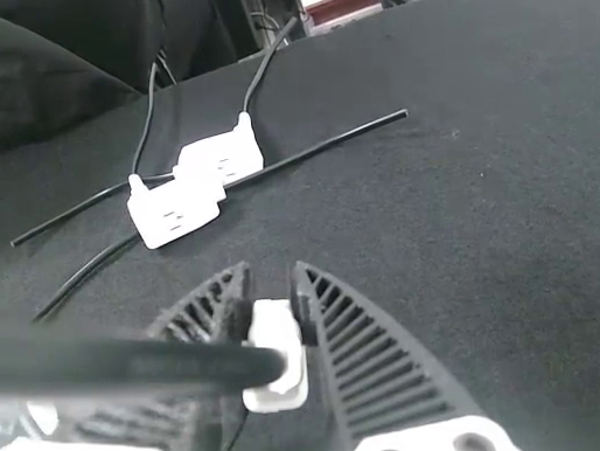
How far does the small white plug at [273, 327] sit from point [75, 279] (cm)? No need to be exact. 25 cm.
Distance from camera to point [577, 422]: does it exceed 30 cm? No.
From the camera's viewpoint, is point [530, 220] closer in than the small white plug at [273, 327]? No.
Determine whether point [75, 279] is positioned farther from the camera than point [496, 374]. Yes.
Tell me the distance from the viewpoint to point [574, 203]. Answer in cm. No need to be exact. 26 cm.
